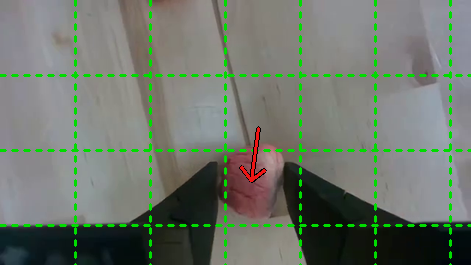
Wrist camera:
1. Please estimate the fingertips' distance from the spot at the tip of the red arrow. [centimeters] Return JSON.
{"answer_cm": 1.3}
